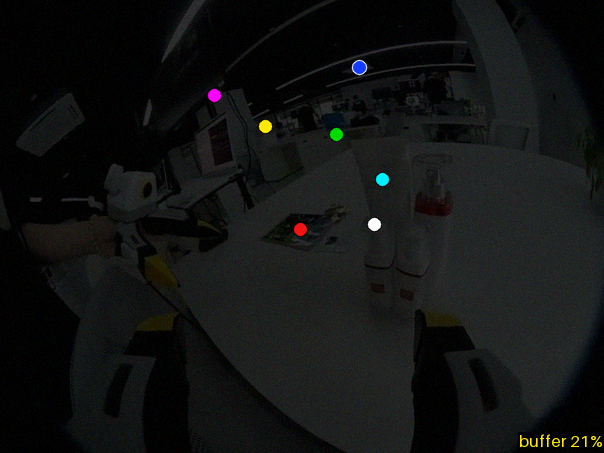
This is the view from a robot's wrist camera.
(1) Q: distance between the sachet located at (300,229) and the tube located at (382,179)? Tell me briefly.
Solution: Somewhere around 286 millimeters.
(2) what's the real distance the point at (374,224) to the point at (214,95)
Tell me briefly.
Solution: Just about 671 millimeters.
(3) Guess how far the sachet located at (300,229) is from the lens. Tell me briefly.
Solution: 454 millimeters from the camera.
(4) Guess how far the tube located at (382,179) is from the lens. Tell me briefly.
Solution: Maybe 184 millimeters.
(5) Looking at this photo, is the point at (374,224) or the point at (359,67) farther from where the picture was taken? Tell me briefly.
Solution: The point at (359,67) is further.
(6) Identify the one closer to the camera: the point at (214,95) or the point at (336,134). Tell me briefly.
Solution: The point at (214,95) is closer to the camera.
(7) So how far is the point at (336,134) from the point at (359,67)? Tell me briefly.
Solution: My estimate is 3571 millimeters.
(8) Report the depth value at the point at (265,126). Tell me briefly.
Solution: I'd say 4929 millimeters.
